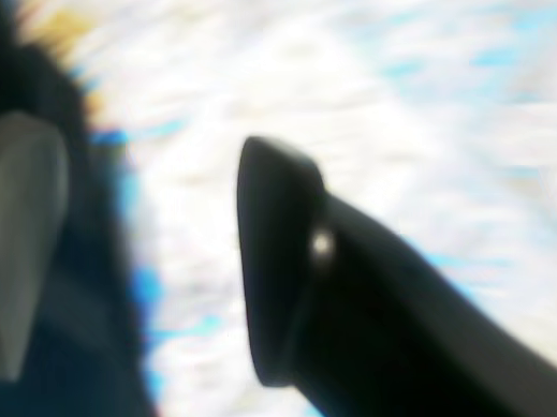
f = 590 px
**Between the surface at (542, 17) and the surface at (110, 82), what's closest to the camera?**
Closer: the surface at (110, 82)

**Between the surface at (547, 296) and the surface at (327, 164), what's closest to the camera?**
Closer: the surface at (327, 164)

**Between the surface at (542, 343) and the surface at (194, 51), what's closest to the camera?**
Closer: the surface at (194, 51)

**If you stretched a string from the surface at (547, 296) straight to the surface at (110, 82), how long would it be (m)?**
~0.219 meters

